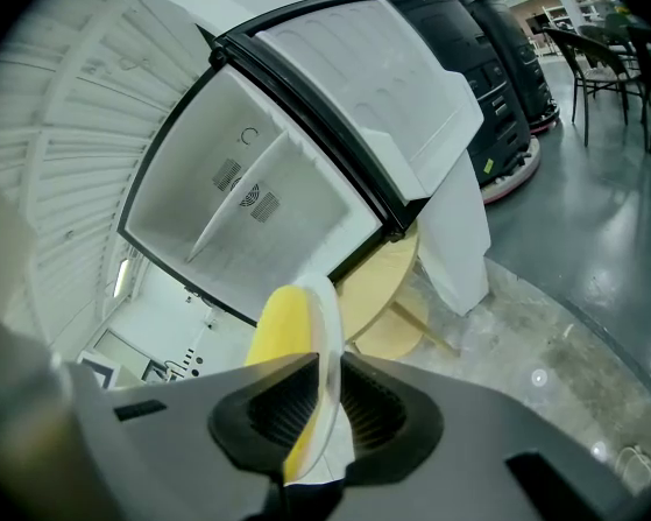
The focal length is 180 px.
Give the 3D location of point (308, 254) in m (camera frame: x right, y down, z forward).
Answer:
(-0.052, -0.017, 0.519)

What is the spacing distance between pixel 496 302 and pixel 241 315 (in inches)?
41.89

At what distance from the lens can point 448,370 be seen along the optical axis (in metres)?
0.61

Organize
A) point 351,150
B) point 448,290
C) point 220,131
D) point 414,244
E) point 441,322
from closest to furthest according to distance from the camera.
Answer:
point 351,150 < point 414,244 < point 220,131 < point 448,290 < point 441,322

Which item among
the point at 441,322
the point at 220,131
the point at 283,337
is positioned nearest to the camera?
the point at 283,337

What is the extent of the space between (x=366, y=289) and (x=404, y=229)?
141 mm

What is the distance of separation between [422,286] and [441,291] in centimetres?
22.4

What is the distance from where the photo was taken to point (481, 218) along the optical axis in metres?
0.48

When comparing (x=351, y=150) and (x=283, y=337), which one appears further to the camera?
(x=351, y=150)

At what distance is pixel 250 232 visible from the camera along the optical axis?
1.722 feet

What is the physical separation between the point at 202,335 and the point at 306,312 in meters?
3.09

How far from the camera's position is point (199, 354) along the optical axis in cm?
198.9

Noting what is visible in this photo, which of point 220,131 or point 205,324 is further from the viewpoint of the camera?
point 205,324

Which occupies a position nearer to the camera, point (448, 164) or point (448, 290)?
point (448, 164)

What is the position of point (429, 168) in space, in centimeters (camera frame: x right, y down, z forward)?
(17.3, -15.9, 25.4)

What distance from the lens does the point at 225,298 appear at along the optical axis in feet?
1.25

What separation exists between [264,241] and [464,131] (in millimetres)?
590

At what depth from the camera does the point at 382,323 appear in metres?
0.74

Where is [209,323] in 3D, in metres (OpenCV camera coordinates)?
(-1.960, 1.024, 2.553)

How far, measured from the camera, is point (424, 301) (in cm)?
68.3

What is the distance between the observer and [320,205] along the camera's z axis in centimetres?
51.9

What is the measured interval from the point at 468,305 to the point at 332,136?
917 mm

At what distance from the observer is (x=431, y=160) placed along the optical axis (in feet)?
0.83
